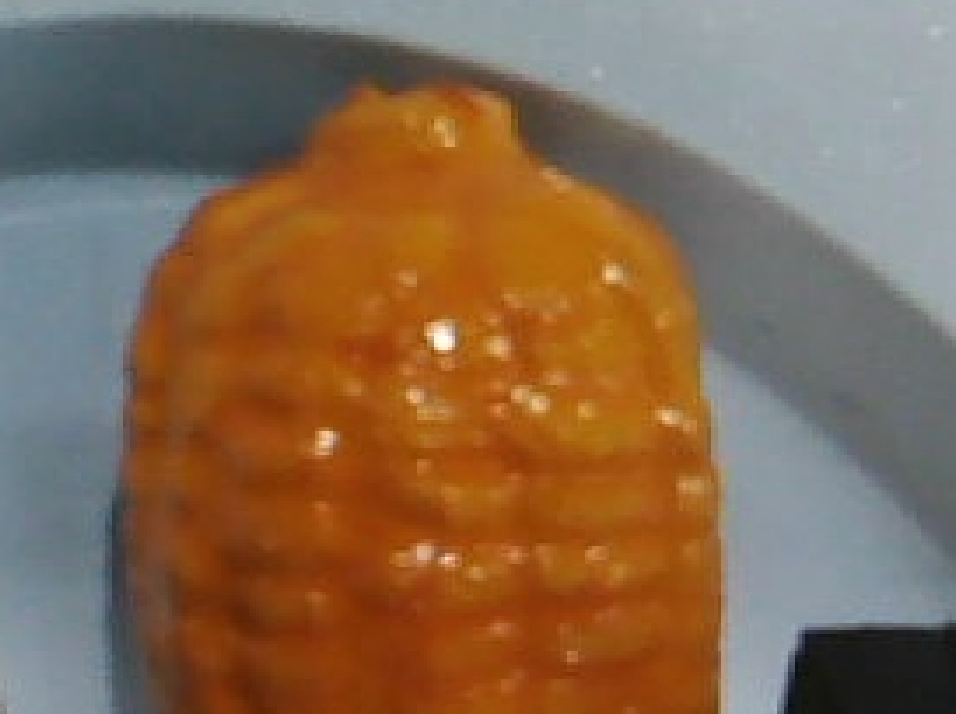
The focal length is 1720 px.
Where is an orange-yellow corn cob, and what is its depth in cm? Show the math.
Pixel: (425, 484)
Endpoints: (146, 641), (720, 633)
Size in the image = √((720 − 146)² + (641 − 633)²) = 574 px
True size ≈ 4.2 cm
Depth = focal length × true size ÷ size in the image = 1720 × 4.2 ÷ 574 = 12.6 cm
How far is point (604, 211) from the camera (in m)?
0.132
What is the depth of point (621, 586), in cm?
11.8
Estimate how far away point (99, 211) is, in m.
0.154
